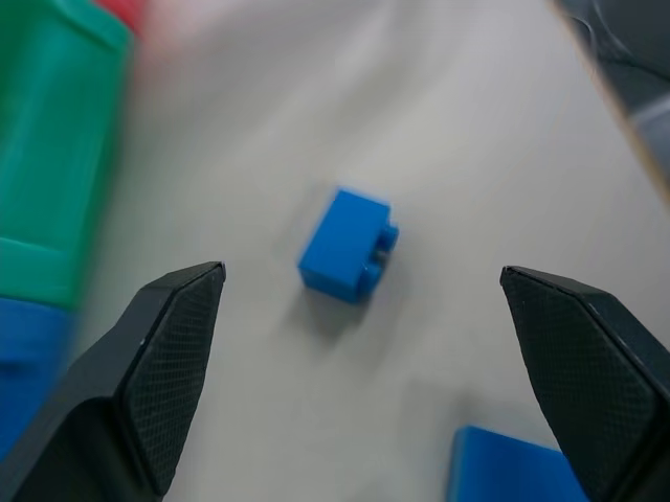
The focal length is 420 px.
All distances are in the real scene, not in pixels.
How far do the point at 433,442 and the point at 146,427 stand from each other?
82 millimetres

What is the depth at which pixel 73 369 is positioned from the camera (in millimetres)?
60

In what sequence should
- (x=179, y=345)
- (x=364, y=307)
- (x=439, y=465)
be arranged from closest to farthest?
(x=179, y=345) → (x=439, y=465) → (x=364, y=307)

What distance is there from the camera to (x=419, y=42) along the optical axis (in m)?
0.199

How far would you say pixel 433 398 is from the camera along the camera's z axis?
12.1 centimetres

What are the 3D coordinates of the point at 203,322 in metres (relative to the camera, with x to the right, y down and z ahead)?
(-0.027, 0.015, 0.086)

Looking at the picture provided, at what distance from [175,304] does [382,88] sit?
15.1 centimetres

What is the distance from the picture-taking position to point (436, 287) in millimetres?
136

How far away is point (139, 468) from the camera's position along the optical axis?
0.062m

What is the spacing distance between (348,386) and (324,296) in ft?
0.103

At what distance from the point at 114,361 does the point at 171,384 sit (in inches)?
0.45

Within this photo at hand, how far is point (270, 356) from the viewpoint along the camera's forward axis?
0.435ft

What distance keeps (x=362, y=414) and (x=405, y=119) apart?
12.0cm

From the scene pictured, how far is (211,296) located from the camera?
0.305ft

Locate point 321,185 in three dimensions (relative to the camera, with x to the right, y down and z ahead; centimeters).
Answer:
(-0.5, -2.6, 16.3)

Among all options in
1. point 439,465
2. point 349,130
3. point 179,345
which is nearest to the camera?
point 179,345

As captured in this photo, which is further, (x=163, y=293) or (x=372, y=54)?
(x=372, y=54)

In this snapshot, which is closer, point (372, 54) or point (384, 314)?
point (384, 314)

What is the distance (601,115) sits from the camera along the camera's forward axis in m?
0.165

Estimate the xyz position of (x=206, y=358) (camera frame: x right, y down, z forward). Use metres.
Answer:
(-0.028, 0.023, 0.089)

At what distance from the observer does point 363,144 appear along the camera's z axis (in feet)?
0.562

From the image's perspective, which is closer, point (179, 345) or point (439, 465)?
point (179, 345)

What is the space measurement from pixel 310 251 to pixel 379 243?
0.085 feet
